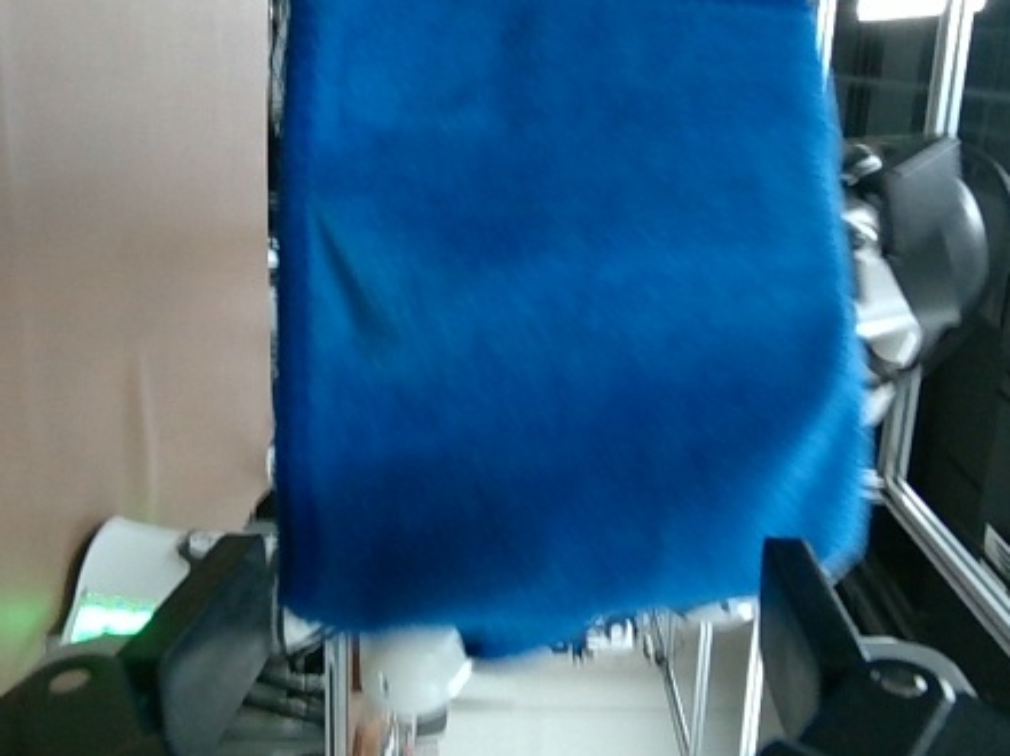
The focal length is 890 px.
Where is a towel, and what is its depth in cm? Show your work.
Location: (571, 376)
Edges: (280, 258), (836, 168)
Span in pixels = √((836 - 280)² + (258 - 168)²) = 563 px
True span ≈ 10.9 cm
Distance = focal length × true span / span in pixels = 890 × 10.9 / 563 = 17.2 cm
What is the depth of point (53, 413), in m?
0.818
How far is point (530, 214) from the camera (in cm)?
16.1
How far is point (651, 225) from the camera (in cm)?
16.7
